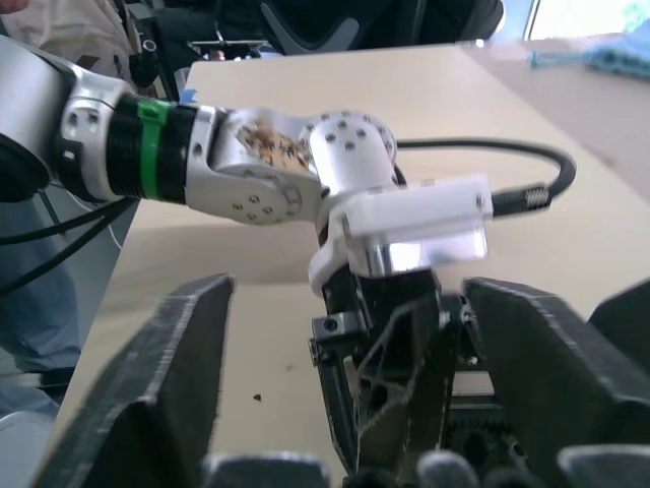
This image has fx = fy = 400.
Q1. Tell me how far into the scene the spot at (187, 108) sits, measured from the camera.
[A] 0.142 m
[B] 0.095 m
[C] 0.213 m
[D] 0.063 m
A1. [C]

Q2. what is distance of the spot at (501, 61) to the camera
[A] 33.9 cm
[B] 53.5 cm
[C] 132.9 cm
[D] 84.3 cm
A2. [B]

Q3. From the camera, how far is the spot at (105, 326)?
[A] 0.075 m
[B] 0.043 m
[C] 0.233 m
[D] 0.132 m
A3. [C]

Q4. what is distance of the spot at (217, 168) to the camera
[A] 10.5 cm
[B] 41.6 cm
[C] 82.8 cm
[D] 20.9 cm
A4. [D]

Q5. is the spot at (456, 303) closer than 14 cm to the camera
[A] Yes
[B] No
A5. [A]

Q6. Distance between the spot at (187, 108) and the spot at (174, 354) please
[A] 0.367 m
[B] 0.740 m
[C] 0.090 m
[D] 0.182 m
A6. [D]

